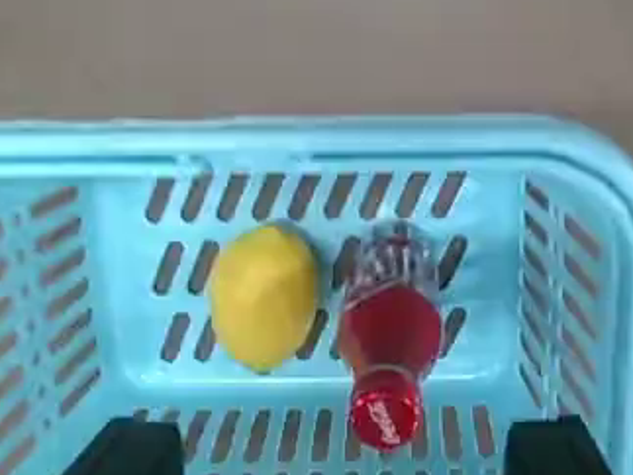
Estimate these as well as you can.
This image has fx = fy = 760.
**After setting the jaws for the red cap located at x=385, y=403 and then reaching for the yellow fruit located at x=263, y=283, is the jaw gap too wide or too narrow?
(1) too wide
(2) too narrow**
2

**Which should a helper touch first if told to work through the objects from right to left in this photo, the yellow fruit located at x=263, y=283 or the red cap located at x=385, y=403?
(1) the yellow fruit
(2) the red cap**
2

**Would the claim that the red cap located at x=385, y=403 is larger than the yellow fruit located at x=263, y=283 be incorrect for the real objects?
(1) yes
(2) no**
1

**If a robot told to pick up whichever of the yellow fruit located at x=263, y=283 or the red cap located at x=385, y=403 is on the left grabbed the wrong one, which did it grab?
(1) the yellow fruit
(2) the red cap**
2

